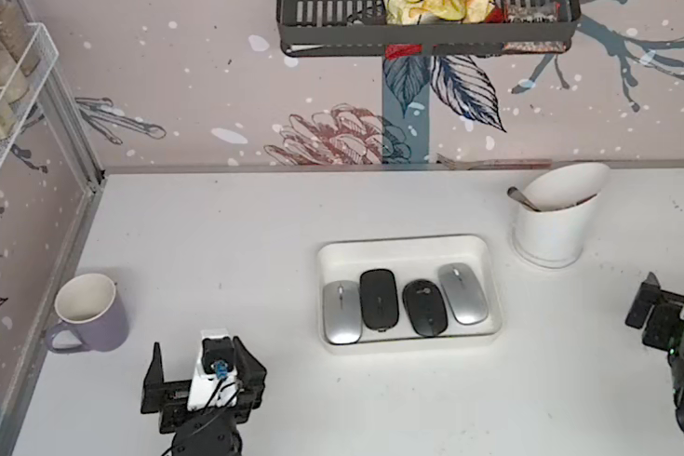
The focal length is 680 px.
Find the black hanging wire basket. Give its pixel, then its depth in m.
(328, 6), 0.950 m
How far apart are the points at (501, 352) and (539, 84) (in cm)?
47.4
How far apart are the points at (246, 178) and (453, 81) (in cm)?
41.2
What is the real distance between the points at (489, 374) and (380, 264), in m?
0.244
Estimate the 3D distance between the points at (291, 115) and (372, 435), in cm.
57.8
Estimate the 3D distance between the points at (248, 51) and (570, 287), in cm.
64.1
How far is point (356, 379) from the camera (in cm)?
96.4
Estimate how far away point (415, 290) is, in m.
1.023
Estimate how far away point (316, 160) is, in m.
1.263
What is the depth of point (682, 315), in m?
0.768
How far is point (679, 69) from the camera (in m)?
1.156
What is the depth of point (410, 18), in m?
0.876
